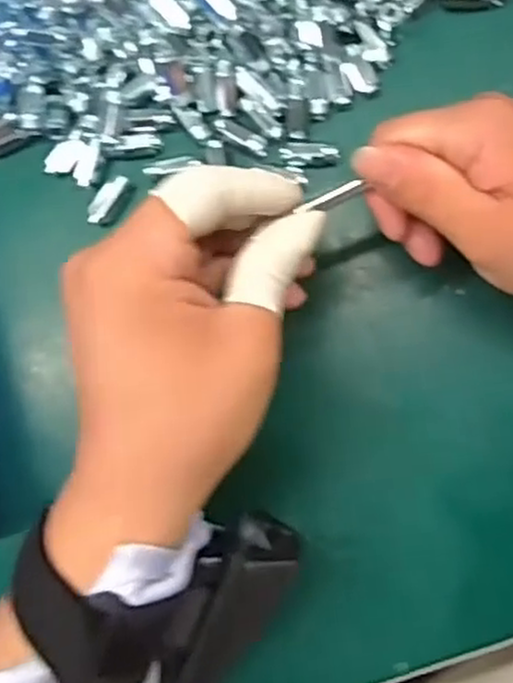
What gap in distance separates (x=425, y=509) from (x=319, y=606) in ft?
0.203

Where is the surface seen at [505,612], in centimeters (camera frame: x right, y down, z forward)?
(11.0, 11.4, 34.3)

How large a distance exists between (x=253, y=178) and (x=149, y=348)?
71 millimetres

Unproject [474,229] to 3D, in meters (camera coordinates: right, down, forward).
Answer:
(0.085, -0.043, 0.277)

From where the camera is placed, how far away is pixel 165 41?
1.171 feet

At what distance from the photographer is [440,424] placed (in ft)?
1.161

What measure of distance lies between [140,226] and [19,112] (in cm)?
16.8

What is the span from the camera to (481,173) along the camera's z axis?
27.1 centimetres

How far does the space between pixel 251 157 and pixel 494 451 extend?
0.596 ft

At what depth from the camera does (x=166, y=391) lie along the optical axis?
0.260 meters

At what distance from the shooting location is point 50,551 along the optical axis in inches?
11.20

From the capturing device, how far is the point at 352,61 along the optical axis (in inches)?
13.90

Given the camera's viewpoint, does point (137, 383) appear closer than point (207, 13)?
Yes

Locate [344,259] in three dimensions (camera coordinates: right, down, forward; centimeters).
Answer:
(4.3, -4.1, 35.9)

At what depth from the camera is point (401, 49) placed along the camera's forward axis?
1.161 feet

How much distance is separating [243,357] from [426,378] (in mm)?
121

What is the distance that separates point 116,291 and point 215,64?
160 millimetres

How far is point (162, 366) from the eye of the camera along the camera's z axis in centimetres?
25.8

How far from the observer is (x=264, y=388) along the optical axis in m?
0.279

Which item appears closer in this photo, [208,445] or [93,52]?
[208,445]

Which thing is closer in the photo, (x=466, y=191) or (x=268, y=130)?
(x=466, y=191)
